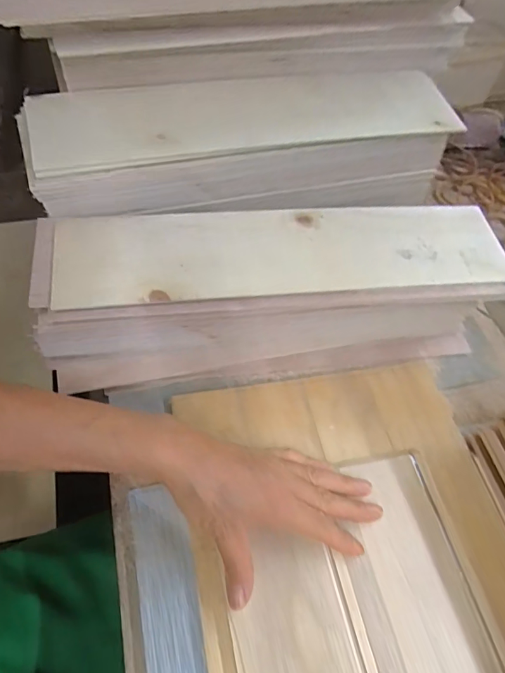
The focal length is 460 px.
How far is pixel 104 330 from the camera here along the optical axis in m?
0.354

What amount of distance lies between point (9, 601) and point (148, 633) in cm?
14.5

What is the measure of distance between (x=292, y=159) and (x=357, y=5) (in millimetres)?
137

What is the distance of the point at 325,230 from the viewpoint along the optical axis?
40.2 centimetres

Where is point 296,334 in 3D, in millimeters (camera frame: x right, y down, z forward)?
(38, 0, 406)

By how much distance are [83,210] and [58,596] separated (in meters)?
0.347

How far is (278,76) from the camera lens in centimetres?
45.5

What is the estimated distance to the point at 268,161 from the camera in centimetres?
41.0

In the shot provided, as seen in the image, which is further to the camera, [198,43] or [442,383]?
[442,383]

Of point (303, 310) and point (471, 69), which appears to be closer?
point (303, 310)

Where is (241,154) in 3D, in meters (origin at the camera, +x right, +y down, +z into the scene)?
(-0.010, -0.149, 0.392)

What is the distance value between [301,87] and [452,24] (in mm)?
145

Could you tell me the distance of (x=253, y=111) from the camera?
470 mm

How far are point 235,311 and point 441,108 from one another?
26.9cm

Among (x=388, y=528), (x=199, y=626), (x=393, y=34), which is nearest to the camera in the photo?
(x=199, y=626)

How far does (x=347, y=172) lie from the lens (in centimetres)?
45.8

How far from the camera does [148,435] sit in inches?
12.12

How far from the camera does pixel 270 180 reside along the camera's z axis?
43.2cm

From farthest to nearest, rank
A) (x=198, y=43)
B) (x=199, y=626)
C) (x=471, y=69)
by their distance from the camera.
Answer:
(x=471, y=69) → (x=198, y=43) → (x=199, y=626)

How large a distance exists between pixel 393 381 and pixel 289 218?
0.593 feet

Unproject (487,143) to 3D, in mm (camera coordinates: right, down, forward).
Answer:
(324, -264, 670)

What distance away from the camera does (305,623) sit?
0.303 m
